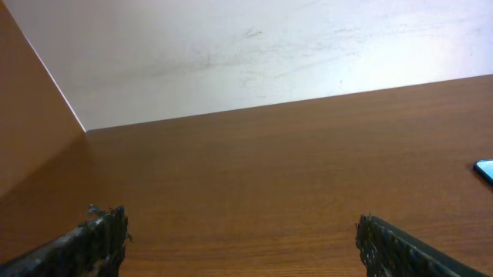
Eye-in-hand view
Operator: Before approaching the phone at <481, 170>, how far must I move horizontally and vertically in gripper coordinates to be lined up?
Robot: Right: 29.7 cm, down: 10.1 cm.
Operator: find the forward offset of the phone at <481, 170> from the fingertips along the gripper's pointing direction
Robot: 19.4 cm.
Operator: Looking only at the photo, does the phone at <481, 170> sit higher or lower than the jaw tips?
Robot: Higher.
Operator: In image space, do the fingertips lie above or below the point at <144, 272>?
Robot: Above.
